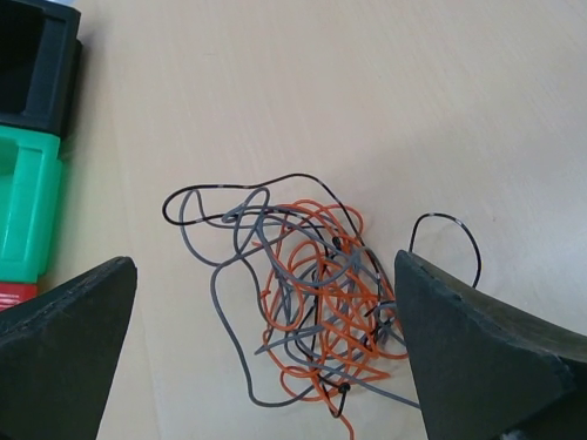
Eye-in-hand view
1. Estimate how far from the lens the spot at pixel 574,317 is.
0.202 m
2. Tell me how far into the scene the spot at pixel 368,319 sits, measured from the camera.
0.241 m
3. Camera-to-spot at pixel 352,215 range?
0.260 m
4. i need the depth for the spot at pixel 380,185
0.256 m
